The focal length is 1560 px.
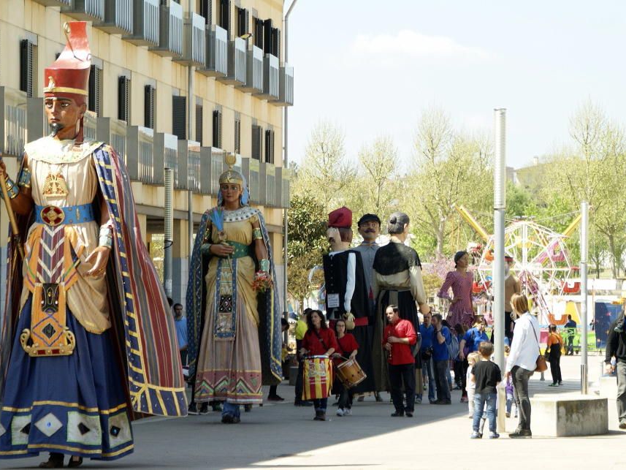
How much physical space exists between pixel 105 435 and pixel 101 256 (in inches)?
54.1

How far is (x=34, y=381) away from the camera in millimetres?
11970

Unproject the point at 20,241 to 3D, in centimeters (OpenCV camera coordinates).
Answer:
(-234, 5, 1248)

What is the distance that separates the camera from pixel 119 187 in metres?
12.4

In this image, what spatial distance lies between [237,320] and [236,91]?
24.5m

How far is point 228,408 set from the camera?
17.9 meters

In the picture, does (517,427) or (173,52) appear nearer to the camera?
(517,427)

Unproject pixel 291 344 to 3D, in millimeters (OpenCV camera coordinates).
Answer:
(-523, 2705, 38436)

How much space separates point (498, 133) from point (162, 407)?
5.80 metres

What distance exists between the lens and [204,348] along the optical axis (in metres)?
18.1

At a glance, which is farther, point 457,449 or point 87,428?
point 457,449

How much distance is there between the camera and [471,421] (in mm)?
19147

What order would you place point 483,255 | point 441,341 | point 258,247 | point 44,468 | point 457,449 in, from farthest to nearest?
point 483,255, point 441,341, point 258,247, point 457,449, point 44,468

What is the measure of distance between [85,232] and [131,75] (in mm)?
20965

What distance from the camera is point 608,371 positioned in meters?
18.2

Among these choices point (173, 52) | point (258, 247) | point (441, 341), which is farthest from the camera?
point (173, 52)

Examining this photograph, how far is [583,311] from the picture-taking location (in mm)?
25092

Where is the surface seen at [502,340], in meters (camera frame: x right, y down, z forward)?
(2.04, 1.14, 16.83)

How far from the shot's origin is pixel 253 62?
140ft

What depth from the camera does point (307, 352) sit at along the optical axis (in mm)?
19984

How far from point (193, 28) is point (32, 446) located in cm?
2581

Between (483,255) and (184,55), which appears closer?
(184,55)

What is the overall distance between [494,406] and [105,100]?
1653 centimetres
